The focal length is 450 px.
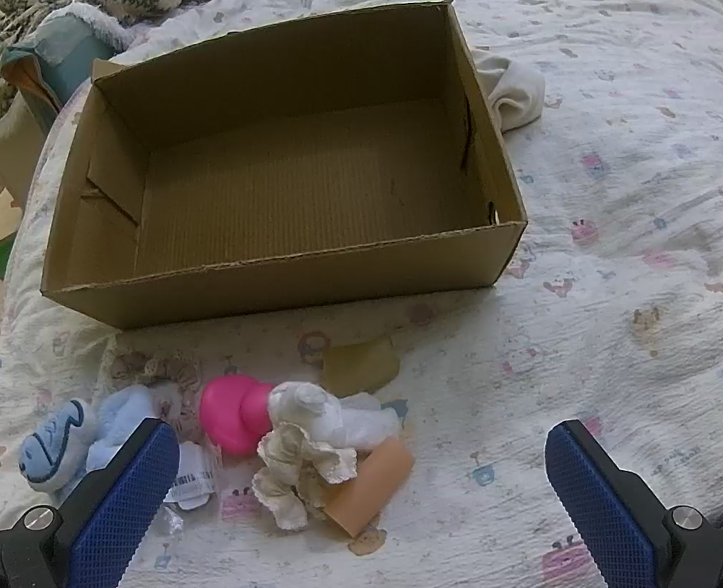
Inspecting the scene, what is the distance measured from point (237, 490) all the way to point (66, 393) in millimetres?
163

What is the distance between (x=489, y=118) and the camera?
23.1cm

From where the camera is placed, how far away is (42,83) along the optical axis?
46.0 centimetres

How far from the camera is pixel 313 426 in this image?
19.3 centimetres

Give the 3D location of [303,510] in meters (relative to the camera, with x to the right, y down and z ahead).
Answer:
(-0.029, 0.108, 0.202)

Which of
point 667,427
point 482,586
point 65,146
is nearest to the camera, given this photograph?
point 482,586

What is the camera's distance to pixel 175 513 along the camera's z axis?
0.213 m

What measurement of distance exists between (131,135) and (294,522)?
341 millimetres

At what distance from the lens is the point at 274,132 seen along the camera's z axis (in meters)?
0.369

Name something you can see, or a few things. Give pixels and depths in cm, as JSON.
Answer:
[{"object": "orange tube", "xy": [371, 483], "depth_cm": 20.1}, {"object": "white cloth", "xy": [512, 86], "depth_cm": 36.4}, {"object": "blue fluffy cloth", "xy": [53, 447], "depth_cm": 19.8}, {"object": "pink squishy toy", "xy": [235, 411], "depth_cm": 23.0}]

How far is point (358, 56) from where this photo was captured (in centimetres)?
30.9

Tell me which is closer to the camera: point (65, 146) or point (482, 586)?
point (482, 586)

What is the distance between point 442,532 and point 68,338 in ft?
1.008

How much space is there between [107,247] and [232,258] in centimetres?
10.2

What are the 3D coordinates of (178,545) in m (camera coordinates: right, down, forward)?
(-0.100, 0.137, 0.200)

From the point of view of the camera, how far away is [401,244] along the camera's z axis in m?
0.218

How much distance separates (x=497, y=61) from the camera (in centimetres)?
38.0

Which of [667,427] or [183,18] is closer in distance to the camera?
[667,427]
